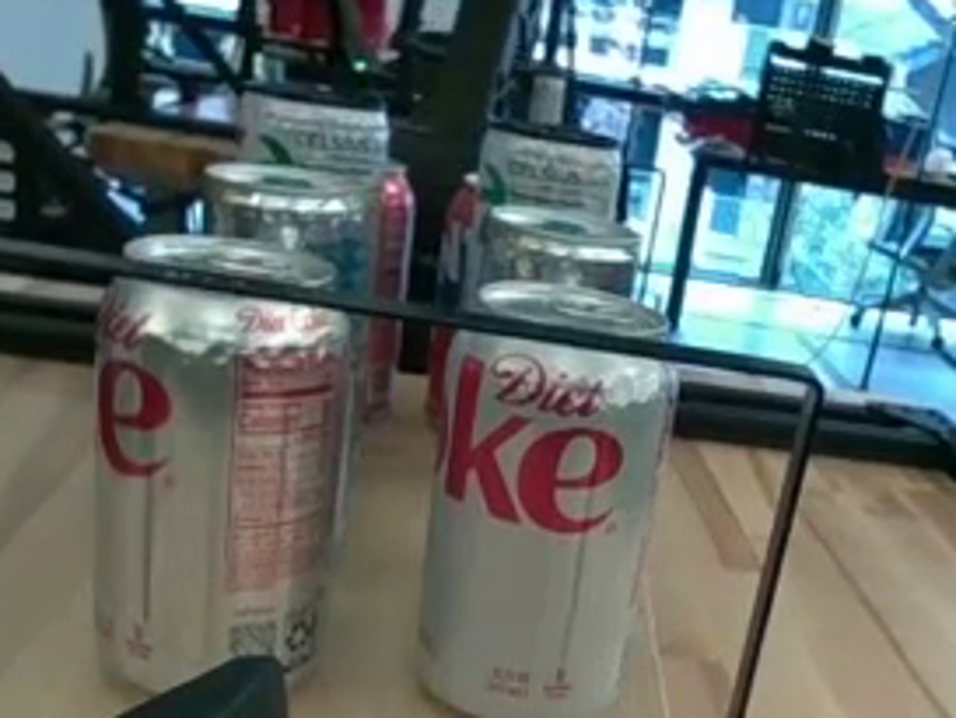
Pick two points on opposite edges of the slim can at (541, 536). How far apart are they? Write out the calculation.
Physical size ≈ 6.2 cm
Edge pixels: (429, 519), (644, 553)
Size in the image = √((644 - 429)² + (553 - 519)²) = 218 px
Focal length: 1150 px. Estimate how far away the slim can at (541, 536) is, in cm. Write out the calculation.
Distance from the camera = focal length × physical size / size in the image = 1150 × 6.2 / 218 = 32.7 cm
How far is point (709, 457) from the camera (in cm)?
80.8
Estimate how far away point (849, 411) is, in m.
0.924
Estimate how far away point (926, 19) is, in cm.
386.3
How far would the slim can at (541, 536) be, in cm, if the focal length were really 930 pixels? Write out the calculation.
Distance from the camera = focal length × physical size / size in the image = 930 × 6.2 / 218 = 26.4 cm
